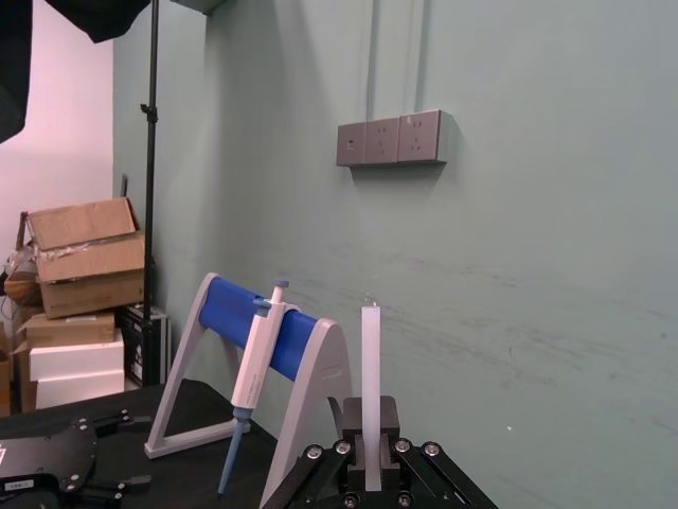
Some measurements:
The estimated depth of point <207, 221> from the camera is 148.2 cm.
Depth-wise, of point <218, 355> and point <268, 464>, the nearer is point <268, 464>.
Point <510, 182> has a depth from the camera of 66.7 cm.
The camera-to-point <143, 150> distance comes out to 203.5 cm.
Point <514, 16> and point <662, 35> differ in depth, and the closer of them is point <662, 35>.
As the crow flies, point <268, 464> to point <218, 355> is 96.4 cm.
